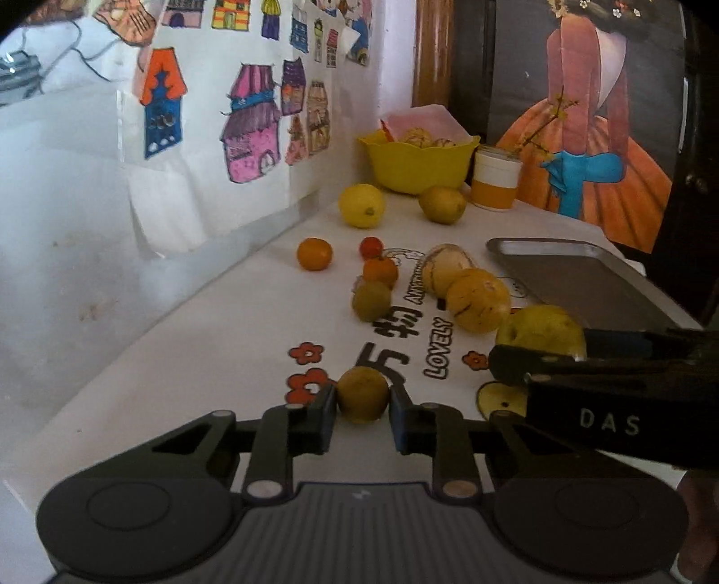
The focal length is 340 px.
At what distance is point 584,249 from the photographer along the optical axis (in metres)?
0.374

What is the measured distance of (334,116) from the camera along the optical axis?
1.358 ft

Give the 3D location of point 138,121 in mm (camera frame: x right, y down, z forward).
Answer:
(-144, -122, 151)

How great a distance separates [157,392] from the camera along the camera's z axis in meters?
0.162

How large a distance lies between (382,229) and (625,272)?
32.2 cm

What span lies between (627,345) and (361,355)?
6.39 inches

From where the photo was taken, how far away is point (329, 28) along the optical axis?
32.2 centimetres

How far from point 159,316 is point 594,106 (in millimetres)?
1004

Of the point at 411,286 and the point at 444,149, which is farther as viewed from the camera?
the point at 444,149

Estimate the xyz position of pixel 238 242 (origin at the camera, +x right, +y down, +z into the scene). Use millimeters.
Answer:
(-118, -66, 299)

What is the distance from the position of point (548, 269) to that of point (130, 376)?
40.1 cm

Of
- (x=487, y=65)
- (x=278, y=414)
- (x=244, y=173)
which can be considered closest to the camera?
(x=278, y=414)

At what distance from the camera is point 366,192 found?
0.370 m

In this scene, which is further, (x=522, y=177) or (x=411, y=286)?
(x=522, y=177)

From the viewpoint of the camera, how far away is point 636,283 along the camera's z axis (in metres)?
0.303

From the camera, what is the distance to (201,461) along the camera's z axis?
65 mm

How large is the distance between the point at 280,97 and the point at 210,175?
0.373 feet

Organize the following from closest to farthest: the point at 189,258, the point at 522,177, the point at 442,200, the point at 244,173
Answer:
1. the point at 189,258
2. the point at 244,173
3. the point at 442,200
4. the point at 522,177

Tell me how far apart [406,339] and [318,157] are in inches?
11.30

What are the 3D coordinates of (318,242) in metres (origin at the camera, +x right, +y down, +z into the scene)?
(-0.039, -0.062, 0.292)

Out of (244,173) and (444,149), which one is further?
(444,149)

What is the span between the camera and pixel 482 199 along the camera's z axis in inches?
20.28

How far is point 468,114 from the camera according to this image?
73.1 centimetres
